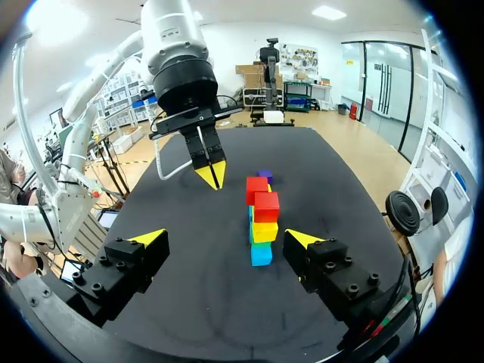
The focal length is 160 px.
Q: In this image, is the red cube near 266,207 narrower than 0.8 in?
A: no
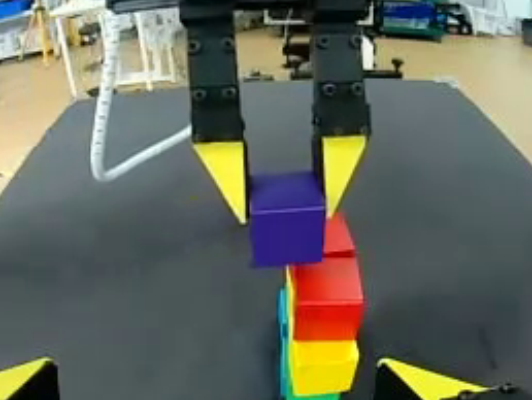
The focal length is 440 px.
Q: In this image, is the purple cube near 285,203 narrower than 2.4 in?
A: yes
